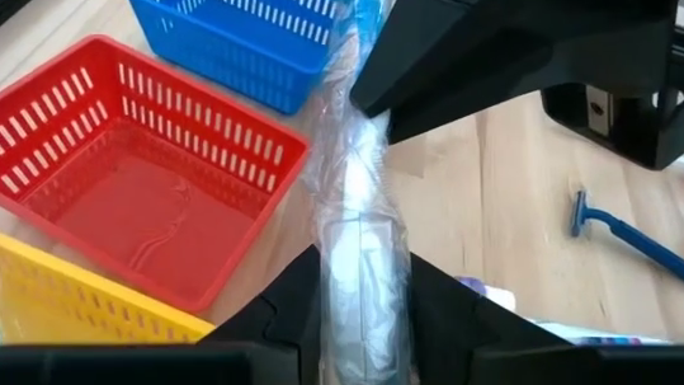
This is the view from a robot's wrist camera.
How distant is the spot at pixel (x=253, y=195) from the spot at pixel (x=433, y=191) in m? Answer: 0.133 m
Which one is closer to the lens, the spot at pixel (x=141, y=73) or the spot at pixel (x=421, y=361), in this image? Answer: the spot at pixel (x=421, y=361)
I want to know how far the spot at pixel (x=433, y=191) is from the camera. [m] Answer: 0.310 m
What's the distance to the spot at pixel (x=303, y=303) from the camera position in m? Answer: 0.073 m
Depth check: is the spot at pixel (x=253, y=195) in front of the spot at pixel (x=296, y=112) from the camera's point of view? Answer: yes
What is the Euclidean distance between the spot at pixel (x=141, y=73) and the spot at pixel (x=303, y=303) in m? Answer: 0.225 m
